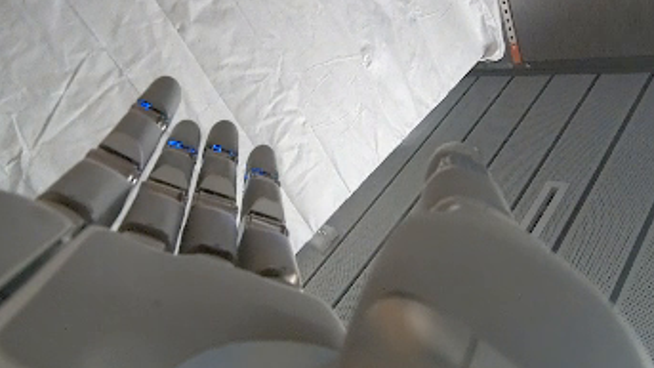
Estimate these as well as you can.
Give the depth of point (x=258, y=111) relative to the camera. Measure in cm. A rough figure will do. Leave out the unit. 79
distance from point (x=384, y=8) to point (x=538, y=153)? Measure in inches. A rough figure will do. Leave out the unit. 46
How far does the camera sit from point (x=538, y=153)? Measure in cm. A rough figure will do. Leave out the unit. 184
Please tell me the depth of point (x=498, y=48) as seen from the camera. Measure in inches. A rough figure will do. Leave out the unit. 49
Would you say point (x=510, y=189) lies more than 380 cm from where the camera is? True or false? False.
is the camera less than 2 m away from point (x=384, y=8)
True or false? True.
